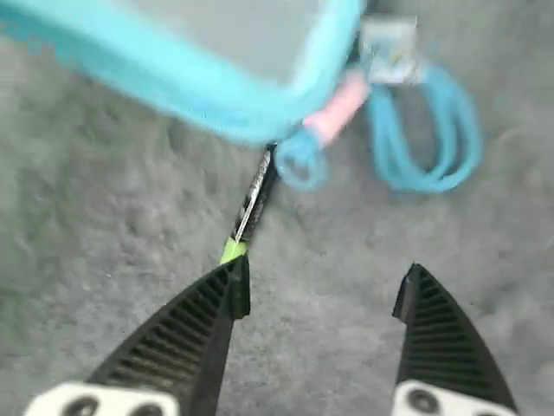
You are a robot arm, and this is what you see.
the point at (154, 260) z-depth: 21 centimeters
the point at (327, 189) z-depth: 20 centimeters
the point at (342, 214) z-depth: 20 centimeters
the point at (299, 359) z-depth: 22 centimeters
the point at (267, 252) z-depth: 21 centimeters
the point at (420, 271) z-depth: 13 centimeters
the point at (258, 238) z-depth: 21 centimeters
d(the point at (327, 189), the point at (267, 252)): 5 centimeters
